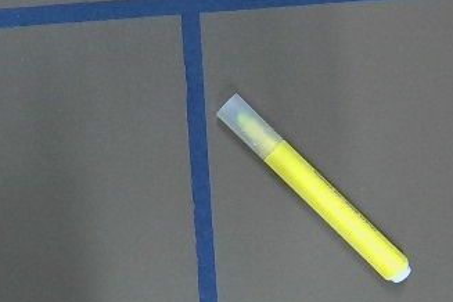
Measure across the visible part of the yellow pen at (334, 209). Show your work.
Real span ~ 13.4 cm
Edge pixels: (224, 103), (406, 278)
Apparent span = sqrt((406 - 224)**2 + (278 - 103)**2) = 252 px
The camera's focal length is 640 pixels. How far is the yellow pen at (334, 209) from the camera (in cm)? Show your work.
Distance = focal length * real span / apparent span = 640 * 13.4 / 252 = 34.0 cm
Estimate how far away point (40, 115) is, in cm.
34.8
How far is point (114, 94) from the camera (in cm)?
34.7
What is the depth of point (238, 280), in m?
0.35
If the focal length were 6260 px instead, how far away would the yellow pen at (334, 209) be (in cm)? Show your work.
Distance = focal length * real span / apparent span = 6260 * 13.4 / 252 = 332.9 cm
